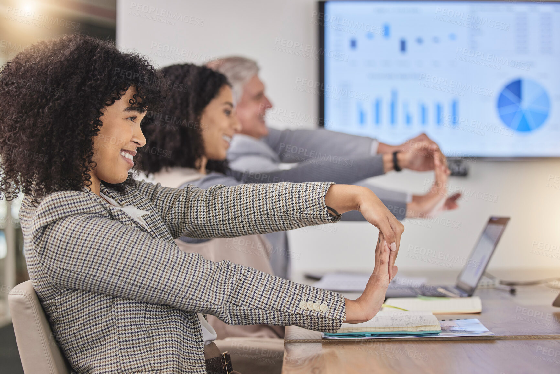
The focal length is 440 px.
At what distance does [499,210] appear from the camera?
2.14 metres

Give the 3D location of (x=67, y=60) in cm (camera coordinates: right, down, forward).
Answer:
(-41, -24, 84)

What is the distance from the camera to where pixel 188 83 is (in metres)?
1.72

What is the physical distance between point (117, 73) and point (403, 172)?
1586 mm

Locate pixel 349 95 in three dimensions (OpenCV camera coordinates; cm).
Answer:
(34, -45, 213)

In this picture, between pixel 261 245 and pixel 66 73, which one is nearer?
pixel 66 73

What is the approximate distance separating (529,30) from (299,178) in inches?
53.1

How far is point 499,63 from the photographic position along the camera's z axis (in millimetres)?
2100

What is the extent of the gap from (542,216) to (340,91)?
1.16 m

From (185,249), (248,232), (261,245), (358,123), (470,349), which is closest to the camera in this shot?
(470,349)

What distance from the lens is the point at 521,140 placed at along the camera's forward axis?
2107 mm

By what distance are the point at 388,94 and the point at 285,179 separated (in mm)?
704

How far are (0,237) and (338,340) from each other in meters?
2.96

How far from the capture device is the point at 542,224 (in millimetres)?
2135

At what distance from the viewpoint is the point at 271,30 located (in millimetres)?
2162

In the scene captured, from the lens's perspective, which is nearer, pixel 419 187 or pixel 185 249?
pixel 185 249

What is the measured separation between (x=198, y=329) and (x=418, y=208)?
1.26 m

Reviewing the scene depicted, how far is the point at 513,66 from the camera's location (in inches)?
82.7

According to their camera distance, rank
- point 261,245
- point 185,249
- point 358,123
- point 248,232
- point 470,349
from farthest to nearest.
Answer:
1. point 358,123
2. point 261,245
3. point 185,249
4. point 248,232
5. point 470,349

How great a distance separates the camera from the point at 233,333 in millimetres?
1576

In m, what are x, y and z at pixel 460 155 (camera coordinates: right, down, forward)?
(0.87, -0.15, 2.11)

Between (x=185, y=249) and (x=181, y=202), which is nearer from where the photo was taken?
(x=181, y=202)

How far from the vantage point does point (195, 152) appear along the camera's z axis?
1738 mm
